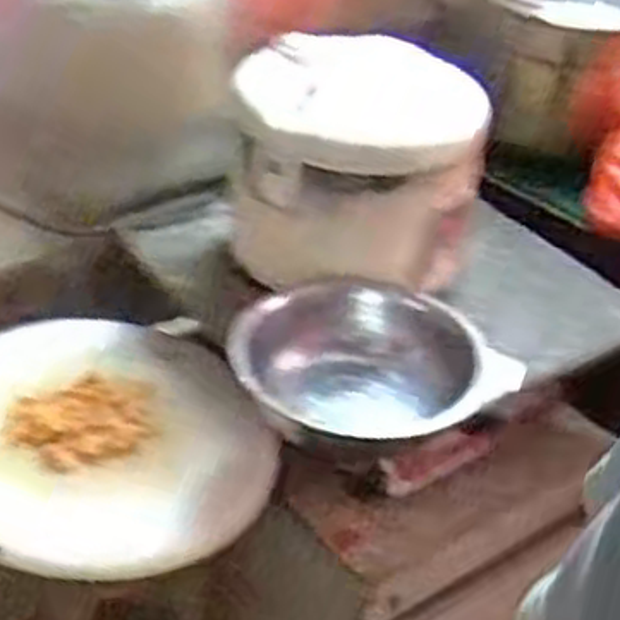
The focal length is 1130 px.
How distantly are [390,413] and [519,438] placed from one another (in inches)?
7.00

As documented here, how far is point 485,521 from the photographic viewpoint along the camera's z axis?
1.293 m

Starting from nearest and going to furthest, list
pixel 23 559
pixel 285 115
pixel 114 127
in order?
pixel 23 559 < pixel 285 115 < pixel 114 127

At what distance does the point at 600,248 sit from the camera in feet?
4.783

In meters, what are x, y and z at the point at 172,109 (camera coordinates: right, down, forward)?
(-0.196, -0.287, 1.600)

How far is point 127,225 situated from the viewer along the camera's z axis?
146.2 centimetres

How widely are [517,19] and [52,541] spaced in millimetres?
912

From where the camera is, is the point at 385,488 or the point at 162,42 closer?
the point at 385,488

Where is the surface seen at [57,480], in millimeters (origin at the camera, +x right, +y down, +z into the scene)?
(-254, 171, 1136)

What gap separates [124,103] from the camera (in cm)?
159.8

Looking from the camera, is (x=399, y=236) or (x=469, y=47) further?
(x=469, y=47)

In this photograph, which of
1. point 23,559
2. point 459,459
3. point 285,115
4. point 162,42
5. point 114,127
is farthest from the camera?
point 114,127

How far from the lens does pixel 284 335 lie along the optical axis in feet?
3.824

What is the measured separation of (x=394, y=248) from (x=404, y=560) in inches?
13.64

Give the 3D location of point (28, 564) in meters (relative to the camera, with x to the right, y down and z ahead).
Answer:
(-0.269, 0.242, 1.078)

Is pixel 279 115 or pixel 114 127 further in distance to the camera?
pixel 114 127

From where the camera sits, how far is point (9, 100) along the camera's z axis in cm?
156.3

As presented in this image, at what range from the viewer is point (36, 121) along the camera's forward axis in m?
1.616

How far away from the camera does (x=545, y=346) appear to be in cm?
137.0

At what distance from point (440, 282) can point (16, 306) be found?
51.9 centimetres

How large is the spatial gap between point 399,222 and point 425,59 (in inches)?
8.18

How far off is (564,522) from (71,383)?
0.584 metres

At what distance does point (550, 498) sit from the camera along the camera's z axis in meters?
1.307
